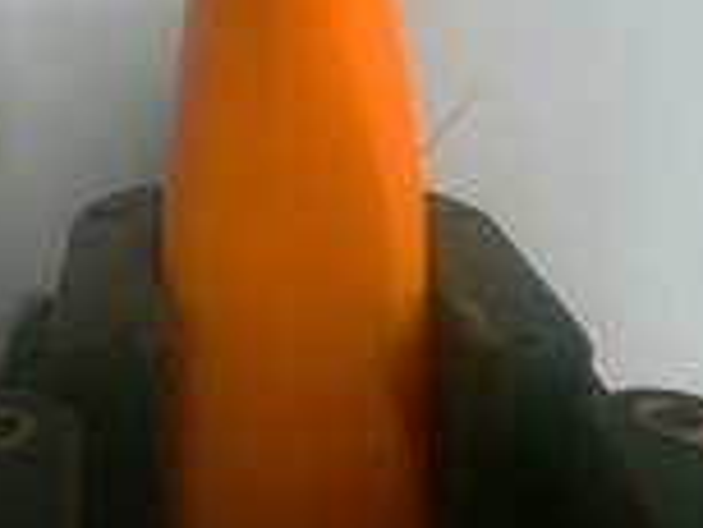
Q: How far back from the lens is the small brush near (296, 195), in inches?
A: 2.9 inches
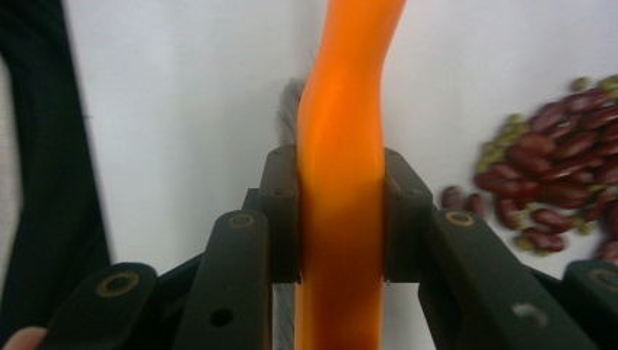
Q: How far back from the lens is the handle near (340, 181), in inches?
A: 2.7 inches
